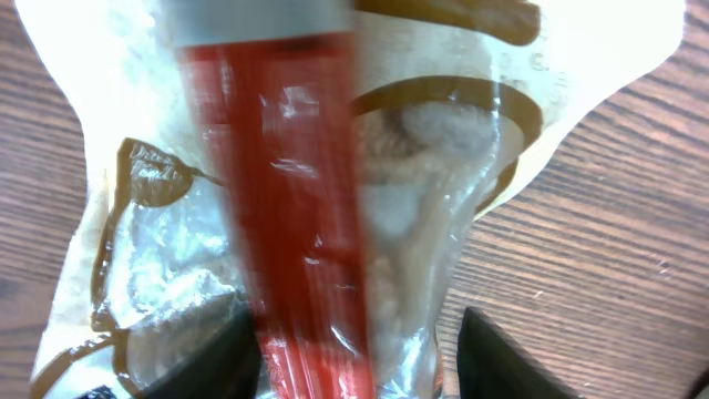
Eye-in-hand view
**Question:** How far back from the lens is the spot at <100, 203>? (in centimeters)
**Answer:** 10.7 cm

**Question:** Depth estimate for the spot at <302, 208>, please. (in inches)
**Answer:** 3.3 in

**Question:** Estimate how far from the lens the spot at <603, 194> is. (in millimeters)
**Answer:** 114 mm

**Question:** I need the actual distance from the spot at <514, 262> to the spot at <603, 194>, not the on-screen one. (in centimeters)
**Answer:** 3.5 cm

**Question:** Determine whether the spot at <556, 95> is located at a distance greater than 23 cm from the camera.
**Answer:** no

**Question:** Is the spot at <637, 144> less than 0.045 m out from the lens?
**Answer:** no

